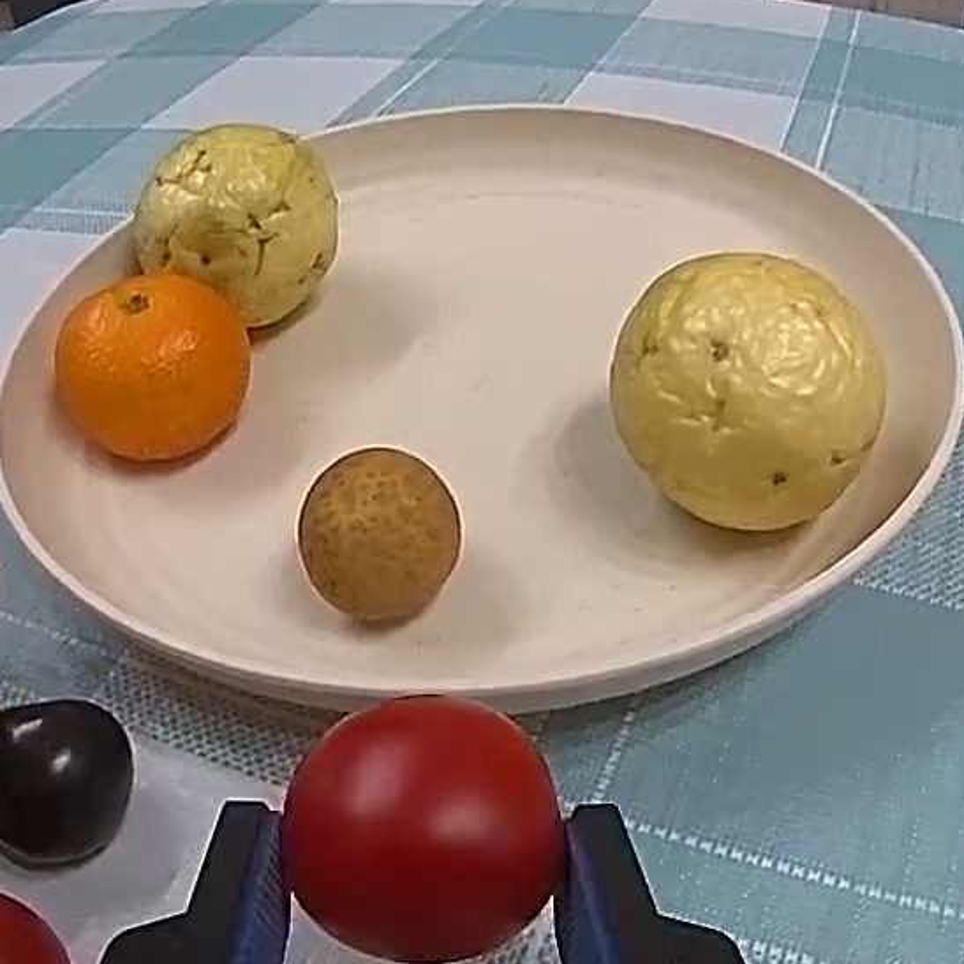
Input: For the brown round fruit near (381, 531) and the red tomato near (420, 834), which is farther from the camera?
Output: The brown round fruit
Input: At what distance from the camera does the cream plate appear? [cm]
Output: Roughly 28.2 centimeters
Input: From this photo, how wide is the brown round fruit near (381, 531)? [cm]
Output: Roughly 2.8 centimeters
